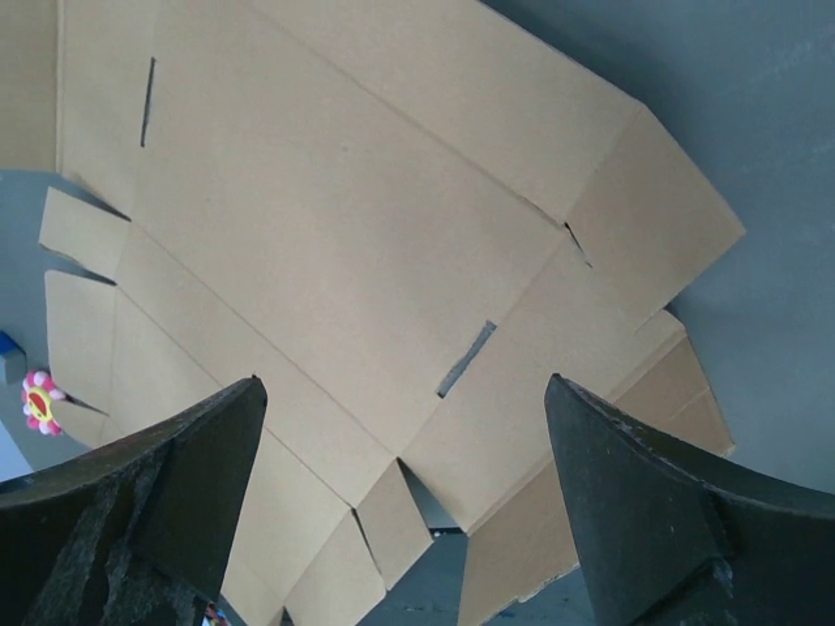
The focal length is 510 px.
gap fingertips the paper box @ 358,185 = 6 inches
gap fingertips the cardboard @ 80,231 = 14 inches
